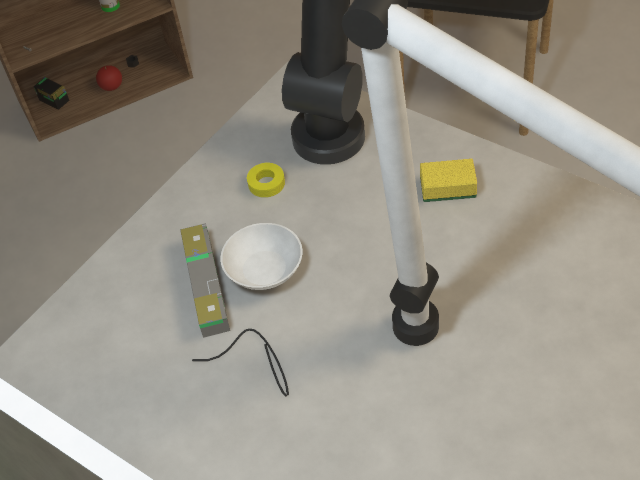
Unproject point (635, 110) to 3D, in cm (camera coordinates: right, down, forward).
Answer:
(95.6, -39.2, 304.2)

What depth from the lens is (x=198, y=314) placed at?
1.52 m

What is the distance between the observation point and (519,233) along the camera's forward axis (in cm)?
160.3

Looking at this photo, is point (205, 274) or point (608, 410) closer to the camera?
point (608, 410)

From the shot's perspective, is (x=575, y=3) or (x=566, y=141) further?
(x=575, y=3)

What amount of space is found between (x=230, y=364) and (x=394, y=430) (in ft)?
0.88

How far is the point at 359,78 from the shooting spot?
5.523ft

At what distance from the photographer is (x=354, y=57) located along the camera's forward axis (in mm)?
3317

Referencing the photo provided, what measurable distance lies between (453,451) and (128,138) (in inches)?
80.94

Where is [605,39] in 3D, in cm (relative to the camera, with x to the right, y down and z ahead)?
(92.6, -65.1, 325.8)

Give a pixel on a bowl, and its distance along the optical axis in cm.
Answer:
(261, 256), 161.7 cm

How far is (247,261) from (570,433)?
566mm

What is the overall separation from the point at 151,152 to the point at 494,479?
6.638 feet

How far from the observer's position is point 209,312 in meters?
1.52

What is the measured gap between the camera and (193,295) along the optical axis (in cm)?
154.0

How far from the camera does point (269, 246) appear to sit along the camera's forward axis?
63.89 inches

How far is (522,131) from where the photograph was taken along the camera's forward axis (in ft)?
9.86
